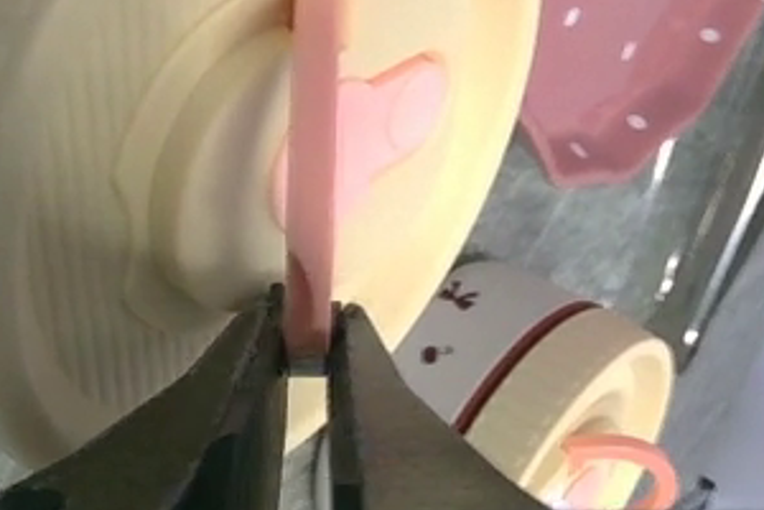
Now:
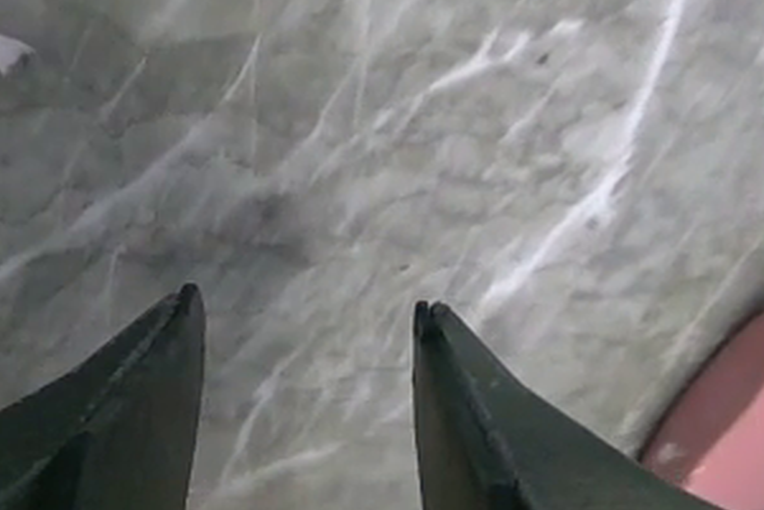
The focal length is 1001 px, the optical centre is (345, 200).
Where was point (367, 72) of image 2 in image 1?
out of view
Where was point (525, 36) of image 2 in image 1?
out of view
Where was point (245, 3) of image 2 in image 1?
out of view
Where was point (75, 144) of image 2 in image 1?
out of view
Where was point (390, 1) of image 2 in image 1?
out of view
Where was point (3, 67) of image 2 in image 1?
out of view
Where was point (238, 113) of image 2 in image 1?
out of view
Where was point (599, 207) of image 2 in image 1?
out of view
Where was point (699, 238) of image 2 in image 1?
out of view
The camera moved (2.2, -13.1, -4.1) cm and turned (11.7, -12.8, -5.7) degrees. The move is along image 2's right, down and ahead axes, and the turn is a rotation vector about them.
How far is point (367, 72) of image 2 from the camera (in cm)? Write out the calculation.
Match in image 1: out of view, so can't triangulate
Depth by eye ≈ 19.4 cm
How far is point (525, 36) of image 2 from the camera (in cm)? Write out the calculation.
Match in image 1: out of view, so can't triangulate
Depth by eye ≈ 21.3 cm
